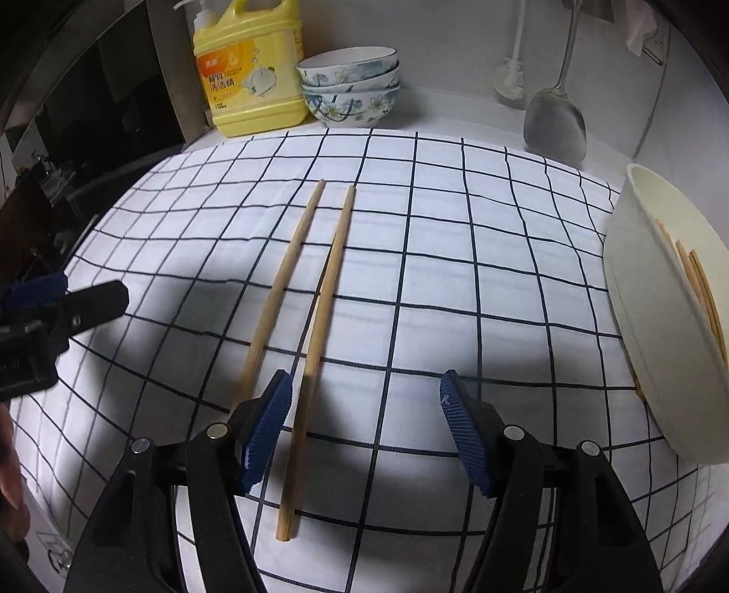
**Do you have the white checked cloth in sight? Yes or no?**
Yes

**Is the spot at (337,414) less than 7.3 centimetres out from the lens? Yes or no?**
No

